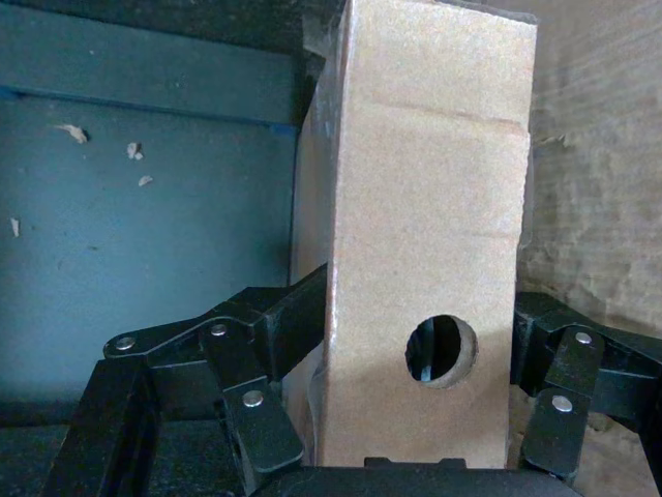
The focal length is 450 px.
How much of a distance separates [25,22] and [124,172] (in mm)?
84

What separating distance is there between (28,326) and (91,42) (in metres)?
0.16

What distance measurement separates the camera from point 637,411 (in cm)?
9.8

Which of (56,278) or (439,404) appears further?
(56,278)

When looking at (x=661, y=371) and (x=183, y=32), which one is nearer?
(x=661, y=371)

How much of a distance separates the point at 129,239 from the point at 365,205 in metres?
0.20

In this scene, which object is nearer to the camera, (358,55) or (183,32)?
(358,55)

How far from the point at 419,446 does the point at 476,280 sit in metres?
0.05

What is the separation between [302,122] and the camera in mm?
284

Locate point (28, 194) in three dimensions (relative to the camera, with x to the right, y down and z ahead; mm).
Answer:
(-166, -30, 261)

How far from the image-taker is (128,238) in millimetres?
274

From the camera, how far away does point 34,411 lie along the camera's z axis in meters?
0.27

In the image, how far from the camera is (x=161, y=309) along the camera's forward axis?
0.28m

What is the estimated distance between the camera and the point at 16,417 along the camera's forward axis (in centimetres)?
26.9

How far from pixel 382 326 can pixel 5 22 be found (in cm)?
25.2

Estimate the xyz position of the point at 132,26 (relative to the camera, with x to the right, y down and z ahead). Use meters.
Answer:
(-0.106, -0.119, 0.250)

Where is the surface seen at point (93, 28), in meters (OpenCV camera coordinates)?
(-0.125, -0.116, 0.248)

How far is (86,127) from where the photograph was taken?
26.4cm

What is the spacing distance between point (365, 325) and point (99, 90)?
0.22 metres

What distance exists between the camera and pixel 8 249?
0.26 m

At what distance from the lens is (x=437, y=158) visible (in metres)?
0.11
